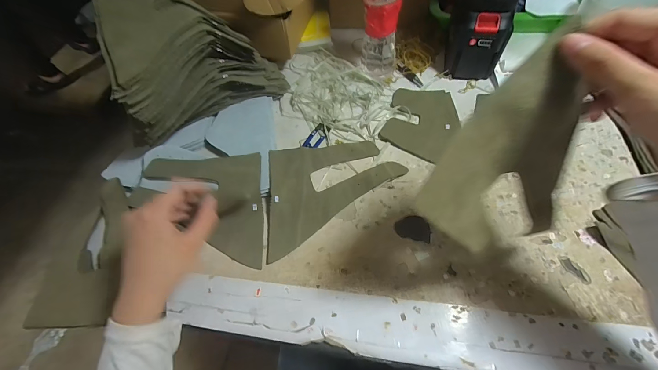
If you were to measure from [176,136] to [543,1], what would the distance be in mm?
651

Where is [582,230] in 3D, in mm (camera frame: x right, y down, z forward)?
(294, 53, 344)

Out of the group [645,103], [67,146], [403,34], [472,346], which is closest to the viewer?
[645,103]

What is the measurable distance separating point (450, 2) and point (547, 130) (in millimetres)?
434

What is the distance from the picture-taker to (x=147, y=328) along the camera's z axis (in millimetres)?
259

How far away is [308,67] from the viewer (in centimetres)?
53.1

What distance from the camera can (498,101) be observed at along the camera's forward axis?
0.21 metres

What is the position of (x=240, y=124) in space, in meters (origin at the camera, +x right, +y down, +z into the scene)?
(-0.136, -0.094, 0.457)

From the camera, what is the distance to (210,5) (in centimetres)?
43.0

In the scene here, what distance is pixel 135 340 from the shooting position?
250mm

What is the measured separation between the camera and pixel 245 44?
423mm

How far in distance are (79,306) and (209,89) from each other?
0.32 meters

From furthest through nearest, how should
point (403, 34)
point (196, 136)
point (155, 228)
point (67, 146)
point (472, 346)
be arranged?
point (67, 146) → point (403, 34) → point (196, 136) → point (472, 346) → point (155, 228)

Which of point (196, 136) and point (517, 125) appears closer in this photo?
point (517, 125)

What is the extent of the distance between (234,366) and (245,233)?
36.63 inches

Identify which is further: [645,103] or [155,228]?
[155,228]

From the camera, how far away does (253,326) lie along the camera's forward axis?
32.3cm

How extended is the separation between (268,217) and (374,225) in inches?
5.40

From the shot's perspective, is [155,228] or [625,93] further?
[155,228]

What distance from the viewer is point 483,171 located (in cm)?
22.8

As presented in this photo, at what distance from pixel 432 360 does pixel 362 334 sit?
2.79 inches

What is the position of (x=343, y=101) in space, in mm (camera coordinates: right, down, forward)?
(23, -136, 483)

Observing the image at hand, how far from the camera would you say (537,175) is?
0.24 m
